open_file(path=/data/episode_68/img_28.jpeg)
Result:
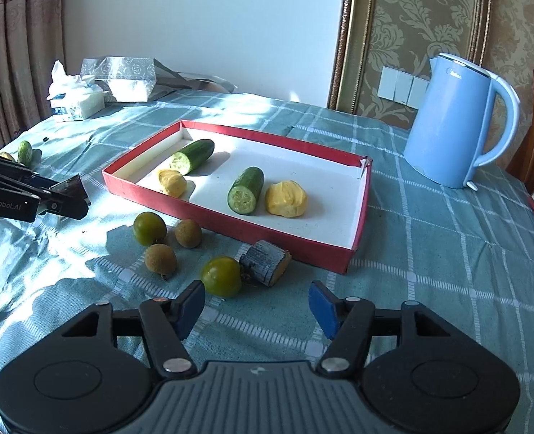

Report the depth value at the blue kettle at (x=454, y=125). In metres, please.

0.36

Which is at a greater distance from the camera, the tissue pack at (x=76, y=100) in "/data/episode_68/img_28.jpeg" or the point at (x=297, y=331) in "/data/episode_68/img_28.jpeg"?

tissue pack at (x=76, y=100) in "/data/episode_68/img_28.jpeg"

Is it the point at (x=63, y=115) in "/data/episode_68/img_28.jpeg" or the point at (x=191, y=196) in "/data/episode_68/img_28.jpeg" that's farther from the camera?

point at (x=63, y=115) in "/data/episode_68/img_28.jpeg"

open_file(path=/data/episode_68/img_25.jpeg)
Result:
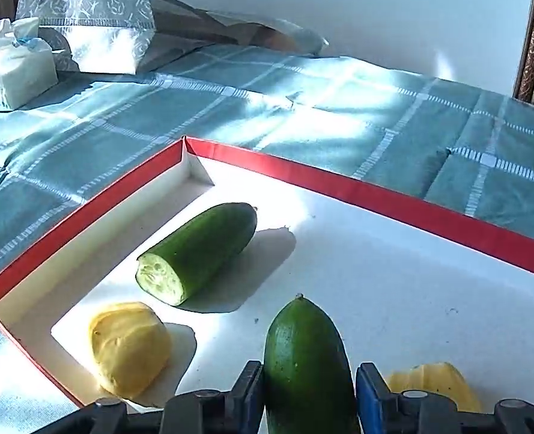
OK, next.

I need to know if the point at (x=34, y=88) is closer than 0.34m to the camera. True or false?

false

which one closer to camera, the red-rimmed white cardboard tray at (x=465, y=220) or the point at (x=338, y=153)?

red-rimmed white cardboard tray at (x=465, y=220)

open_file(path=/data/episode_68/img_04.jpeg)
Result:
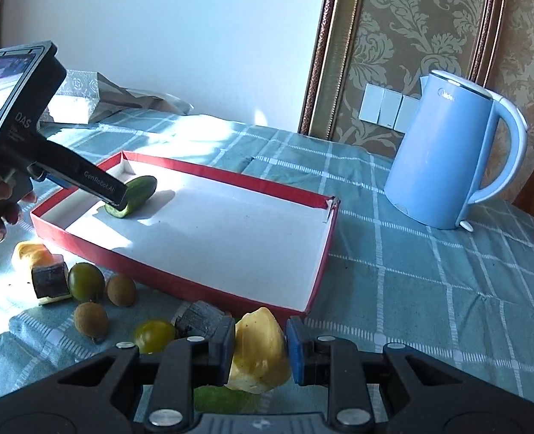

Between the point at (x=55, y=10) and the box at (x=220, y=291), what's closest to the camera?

box at (x=220, y=291)

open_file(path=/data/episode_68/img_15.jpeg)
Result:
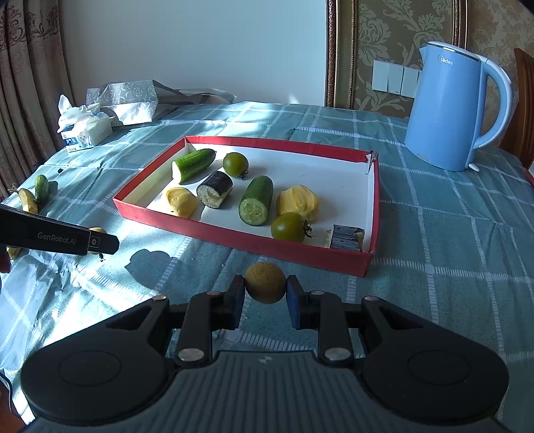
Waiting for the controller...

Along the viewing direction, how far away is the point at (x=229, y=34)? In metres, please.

0.61

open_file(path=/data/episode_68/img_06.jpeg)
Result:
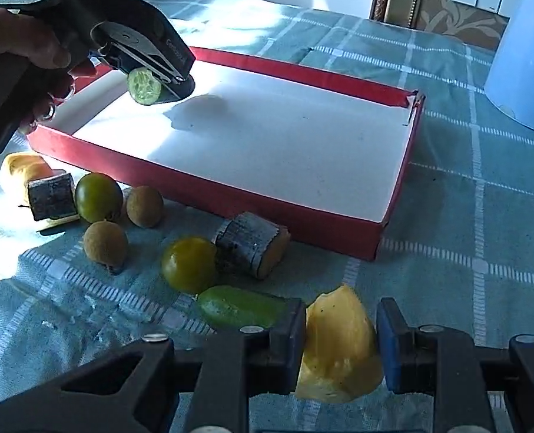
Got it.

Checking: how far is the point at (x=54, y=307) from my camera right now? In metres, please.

0.25

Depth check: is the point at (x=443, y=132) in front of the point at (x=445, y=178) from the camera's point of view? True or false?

false

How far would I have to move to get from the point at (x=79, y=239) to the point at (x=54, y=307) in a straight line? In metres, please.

0.06

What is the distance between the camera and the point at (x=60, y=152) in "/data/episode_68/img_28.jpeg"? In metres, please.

0.40

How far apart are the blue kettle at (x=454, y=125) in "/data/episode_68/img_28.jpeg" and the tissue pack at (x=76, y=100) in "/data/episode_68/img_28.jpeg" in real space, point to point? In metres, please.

0.81

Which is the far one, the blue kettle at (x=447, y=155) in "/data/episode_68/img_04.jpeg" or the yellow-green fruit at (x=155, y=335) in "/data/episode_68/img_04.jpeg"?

blue kettle

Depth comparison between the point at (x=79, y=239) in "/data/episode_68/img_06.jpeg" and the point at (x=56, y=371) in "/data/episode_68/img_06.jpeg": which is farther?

point at (x=79, y=239) in "/data/episode_68/img_06.jpeg"

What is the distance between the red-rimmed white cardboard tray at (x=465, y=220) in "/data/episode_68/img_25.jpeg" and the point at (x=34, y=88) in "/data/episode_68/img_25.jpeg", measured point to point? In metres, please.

0.54

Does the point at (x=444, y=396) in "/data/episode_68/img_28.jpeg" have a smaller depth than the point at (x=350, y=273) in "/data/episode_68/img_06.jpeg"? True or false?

true

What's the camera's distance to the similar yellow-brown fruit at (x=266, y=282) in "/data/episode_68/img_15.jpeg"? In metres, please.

0.13

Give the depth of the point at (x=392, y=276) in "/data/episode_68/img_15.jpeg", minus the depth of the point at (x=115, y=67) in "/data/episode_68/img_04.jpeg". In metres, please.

-0.60

